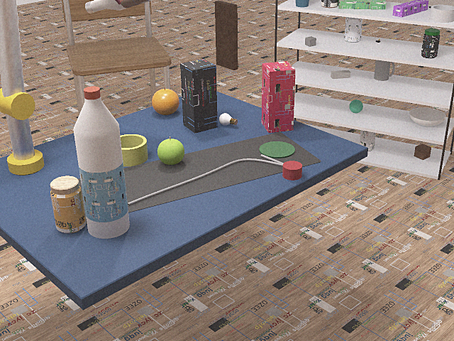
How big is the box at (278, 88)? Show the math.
Actual size: about 19.1 cm
Edges: (278, 62), (278, 131)
Size in pixels = 131 - 62 = 69 px
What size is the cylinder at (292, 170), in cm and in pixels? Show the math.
Actual size: about 5.0 cm
Edges: (292, 160), (292, 180)
Size in pixels = 180 - 160 = 20 px
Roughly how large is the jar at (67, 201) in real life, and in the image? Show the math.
Actual size: about 11.8 cm
Edges: (63, 176), (72, 232)
Size in pixels = sqrt((72 - 63)^2 + (232 - 176)^2) = 57 px
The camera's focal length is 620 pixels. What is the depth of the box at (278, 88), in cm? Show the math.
Depth = focal length * actual size / size in pixels = 620 * 19.1 / 69 = 171.6 cm
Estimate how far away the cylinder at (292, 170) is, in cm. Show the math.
Depth = focal length * actual size / size in pixels = 620 * 5.0 / 20 = 155.0 cm
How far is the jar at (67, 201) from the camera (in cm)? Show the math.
Depth = focal length * actual size / size in pixels = 620 * 11.8 / 57 = 128.4 cm
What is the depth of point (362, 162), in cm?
284.6
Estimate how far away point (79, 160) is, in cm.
121.9
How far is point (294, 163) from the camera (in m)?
1.508
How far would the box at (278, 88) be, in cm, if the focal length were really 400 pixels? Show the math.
Depth = focal length * actual size / size in pixels = 400 * 19.1 / 69 = 110.7 cm
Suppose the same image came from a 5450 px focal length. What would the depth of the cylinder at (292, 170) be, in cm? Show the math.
Depth = focal length * actual size / size in pixels = 5450 * 5.0 / 20 = 1362.5 cm
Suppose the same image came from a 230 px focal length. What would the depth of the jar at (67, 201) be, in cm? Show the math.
Depth = focal length * actual size / size in pixels = 230 * 11.8 / 57 = 47.6 cm
